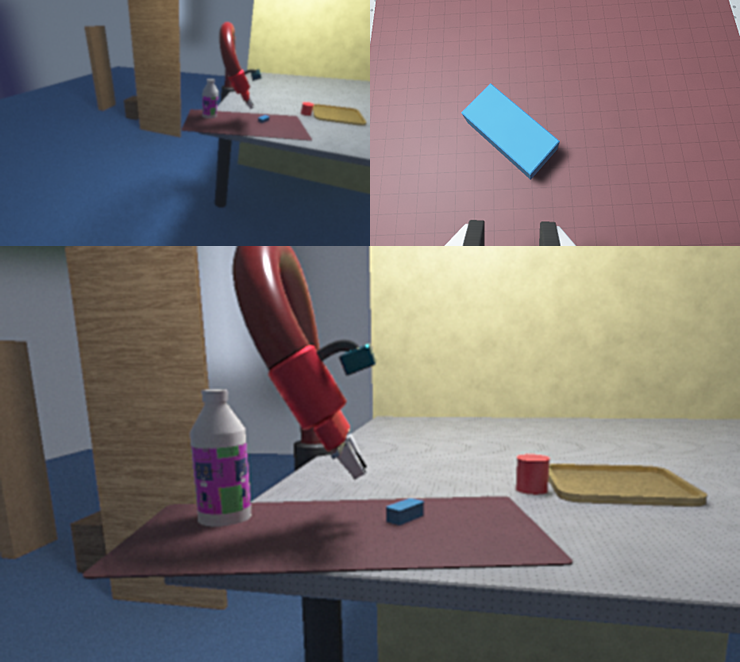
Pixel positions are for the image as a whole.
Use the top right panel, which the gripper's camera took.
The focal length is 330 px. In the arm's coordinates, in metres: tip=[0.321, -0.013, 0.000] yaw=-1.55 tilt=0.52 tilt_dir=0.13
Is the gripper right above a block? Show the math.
Block: pixel (510, 130)
Where the gripper would land: (519, 237)
Offset right in the image ≈ -0.005 m
Offset up in the image ≈ 0.052 m
Image right, in the arm's axes = (cos(yaw), sin(yaw)) = (cos(-1.55), sin(-1.55)) = (0.021, -1.000)
Image up, in the arm's axes = (-sin(yaw), cos(yaw)) = (1.000, 0.021)
Move = offset right × image right + offset up × image up = -0.005 × (0.021, -1.000) + 0.052 × (1.000, 0.021) = (0.052, 0.006) m
Goal = tip + move = (0.321, -0.013) + (0.052, 0.006) = (0.373, -0.007) m
Distance to move = √(0.052² + 0.006²) = 0.052 m
Lined up (within 0.02 m)? 0.052 ≥ 0.02, so no
